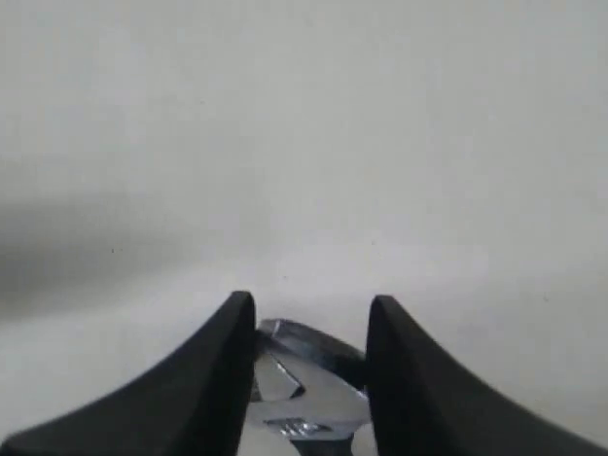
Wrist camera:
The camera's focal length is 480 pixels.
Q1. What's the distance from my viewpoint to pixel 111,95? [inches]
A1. Approximately 10.9 inches

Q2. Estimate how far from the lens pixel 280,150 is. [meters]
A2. Approximately 0.280 meters

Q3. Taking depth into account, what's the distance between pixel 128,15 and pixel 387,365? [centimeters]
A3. Approximately 27.0 centimeters

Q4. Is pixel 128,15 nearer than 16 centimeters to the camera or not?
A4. No

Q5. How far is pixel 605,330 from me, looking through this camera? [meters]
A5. Approximately 0.276 meters

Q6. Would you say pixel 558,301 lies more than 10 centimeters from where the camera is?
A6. Yes

